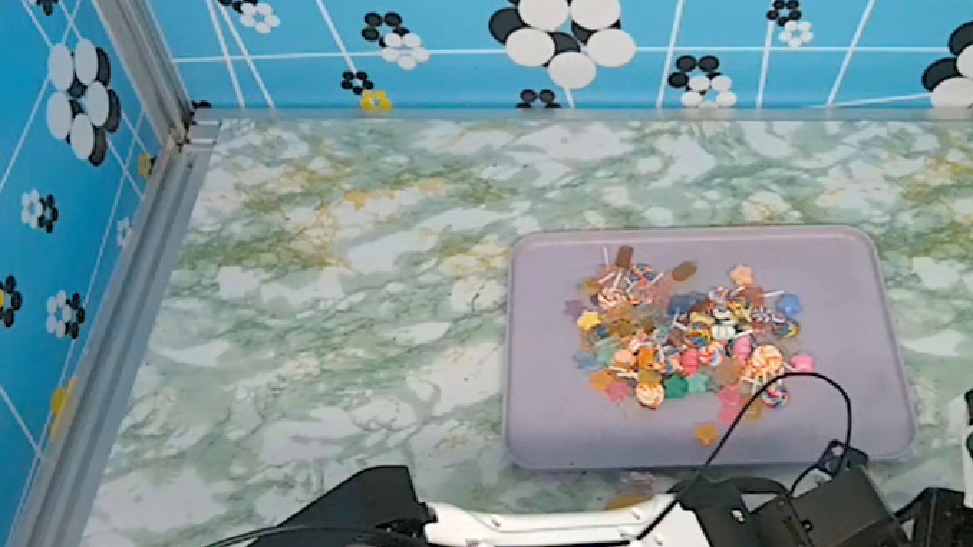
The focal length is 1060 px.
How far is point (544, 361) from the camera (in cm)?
101.8
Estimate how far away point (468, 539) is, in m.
0.491
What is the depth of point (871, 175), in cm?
117.8
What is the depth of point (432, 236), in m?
1.123
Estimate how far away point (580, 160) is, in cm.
119.0
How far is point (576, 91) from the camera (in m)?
1.256
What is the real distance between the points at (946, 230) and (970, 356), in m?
0.152
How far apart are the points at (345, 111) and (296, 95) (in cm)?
6.2
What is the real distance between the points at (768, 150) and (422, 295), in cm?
42.5
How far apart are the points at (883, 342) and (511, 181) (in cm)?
43.4
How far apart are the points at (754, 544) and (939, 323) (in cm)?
50.2
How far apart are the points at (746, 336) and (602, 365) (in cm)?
14.2
